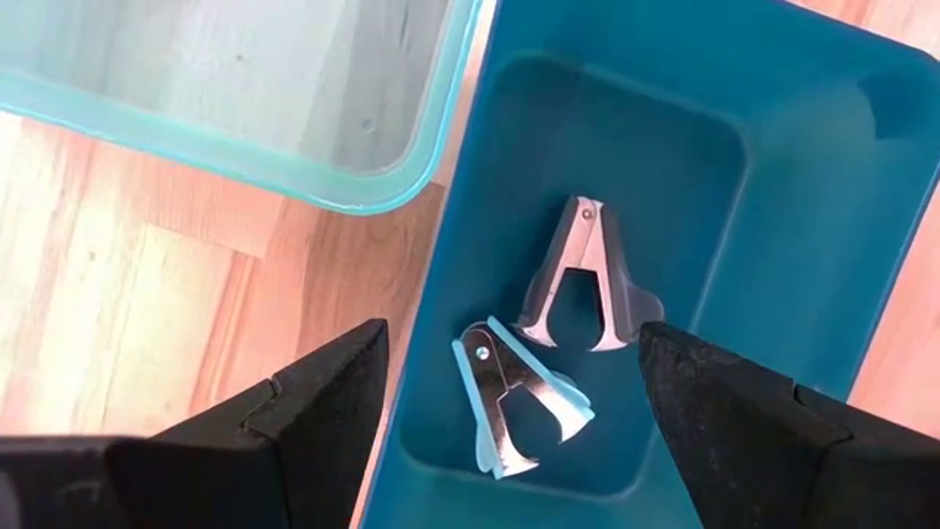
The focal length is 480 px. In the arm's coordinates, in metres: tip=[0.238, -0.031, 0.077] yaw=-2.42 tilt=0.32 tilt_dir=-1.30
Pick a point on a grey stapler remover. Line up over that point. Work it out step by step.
Grey stapler remover: at (591, 244)
Going straight down, the gripper lands at: (471, 304)
Offset right in the image ≈ 0.041 m
Offset up in the image ≈ 0.024 m
Image right, in the arm's axes = (cos(yaw), sin(yaw)) = (cos(-2.42), sin(-2.42)) = (-0.751, -0.661)
Image up, in the arm's axes = (-sin(yaw), cos(yaw)) = (0.661, -0.751)
Move = offset right · image right + offset up · image up = 0.041 · (-0.751, -0.661) + 0.024 · (0.661, -0.751) = (-0.015, -0.045) m
Target = tip + move = (0.238, -0.031) + (-0.015, -0.045) = (0.223, -0.076) m
Distance to move = √((-0.015)² + (-0.045)²) = 0.047 m
Already lined up (within 0.02 m)? 0.047 ≥ 0.02, so no
